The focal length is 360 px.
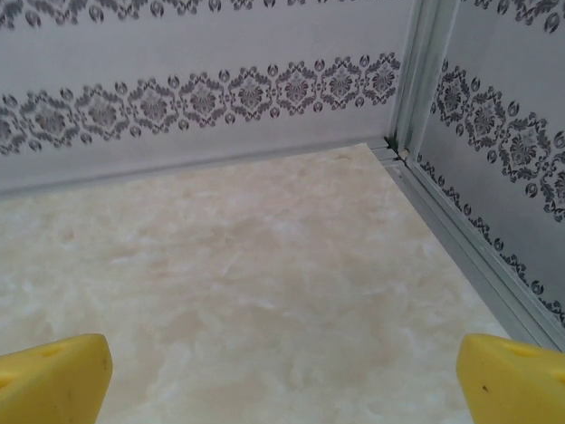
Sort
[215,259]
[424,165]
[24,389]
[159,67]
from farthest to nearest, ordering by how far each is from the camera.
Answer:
[424,165], [159,67], [215,259], [24,389]

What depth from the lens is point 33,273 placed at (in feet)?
1.051

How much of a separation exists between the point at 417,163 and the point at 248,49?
261 mm

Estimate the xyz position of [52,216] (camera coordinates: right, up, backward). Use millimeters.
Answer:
(-245, -5, -375)

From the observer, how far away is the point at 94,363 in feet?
0.285

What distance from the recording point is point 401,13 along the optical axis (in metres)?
0.402

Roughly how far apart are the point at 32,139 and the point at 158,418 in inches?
14.24

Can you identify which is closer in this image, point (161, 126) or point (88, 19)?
point (88, 19)

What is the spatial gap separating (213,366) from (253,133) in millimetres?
303

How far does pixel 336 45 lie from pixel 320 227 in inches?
8.52

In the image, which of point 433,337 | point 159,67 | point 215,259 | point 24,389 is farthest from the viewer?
point 159,67

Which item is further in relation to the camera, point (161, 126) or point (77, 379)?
point (161, 126)

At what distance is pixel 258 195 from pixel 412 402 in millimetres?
248

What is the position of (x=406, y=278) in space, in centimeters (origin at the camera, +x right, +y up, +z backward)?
(11.3, -6.1, -32.4)

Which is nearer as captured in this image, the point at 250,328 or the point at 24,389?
the point at 24,389

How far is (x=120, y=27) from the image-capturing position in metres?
0.363

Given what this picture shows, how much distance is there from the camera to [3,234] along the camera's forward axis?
1.170 ft

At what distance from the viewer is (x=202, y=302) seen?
0.305 meters

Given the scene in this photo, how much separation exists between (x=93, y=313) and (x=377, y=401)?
9.19 inches

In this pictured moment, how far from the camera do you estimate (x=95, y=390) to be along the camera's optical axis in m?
0.087

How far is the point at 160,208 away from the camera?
0.386 metres

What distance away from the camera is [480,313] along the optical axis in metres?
0.297

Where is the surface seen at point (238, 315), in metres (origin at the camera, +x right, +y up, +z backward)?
(-0.037, -0.087, -0.296)
